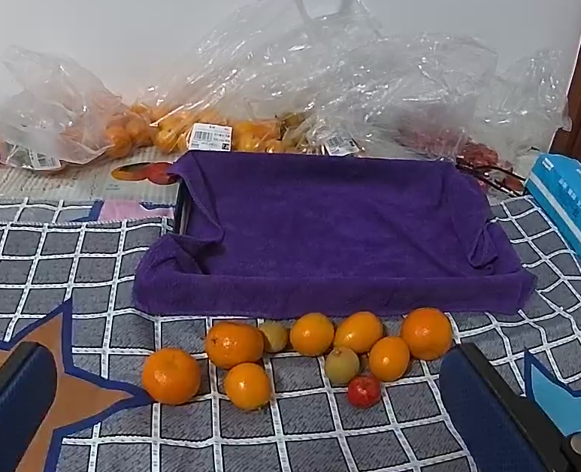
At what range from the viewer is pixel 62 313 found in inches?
13.57

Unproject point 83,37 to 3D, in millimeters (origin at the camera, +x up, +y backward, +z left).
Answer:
(267, -536, 275)

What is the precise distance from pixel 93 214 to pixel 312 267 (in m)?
0.232

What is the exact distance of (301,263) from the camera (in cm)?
43.0

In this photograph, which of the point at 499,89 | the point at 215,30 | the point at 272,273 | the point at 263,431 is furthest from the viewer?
the point at 499,89

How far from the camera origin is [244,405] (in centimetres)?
29.8

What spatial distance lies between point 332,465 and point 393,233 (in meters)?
0.267

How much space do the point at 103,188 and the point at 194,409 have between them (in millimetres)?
294

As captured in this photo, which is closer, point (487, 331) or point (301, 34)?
point (487, 331)

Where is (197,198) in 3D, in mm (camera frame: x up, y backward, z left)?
(38, -457, 93)

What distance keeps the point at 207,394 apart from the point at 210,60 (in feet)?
1.278

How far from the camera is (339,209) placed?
503mm

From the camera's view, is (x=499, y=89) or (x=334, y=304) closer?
(x=334, y=304)

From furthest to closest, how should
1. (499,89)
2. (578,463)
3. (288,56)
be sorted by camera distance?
1. (499,89)
2. (288,56)
3. (578,463)

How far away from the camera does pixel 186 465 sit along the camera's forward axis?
263 mm

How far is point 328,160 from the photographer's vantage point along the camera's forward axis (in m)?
0.527

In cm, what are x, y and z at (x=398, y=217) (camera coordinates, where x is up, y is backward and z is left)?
(2.0, -50.3, -12.0)

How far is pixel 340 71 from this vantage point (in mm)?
545

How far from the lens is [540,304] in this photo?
1.365 ft

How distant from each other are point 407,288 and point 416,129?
0.253m

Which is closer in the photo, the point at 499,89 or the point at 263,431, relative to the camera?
the point at 263,431

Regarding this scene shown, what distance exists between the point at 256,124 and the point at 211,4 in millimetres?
173

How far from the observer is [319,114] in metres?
0.556
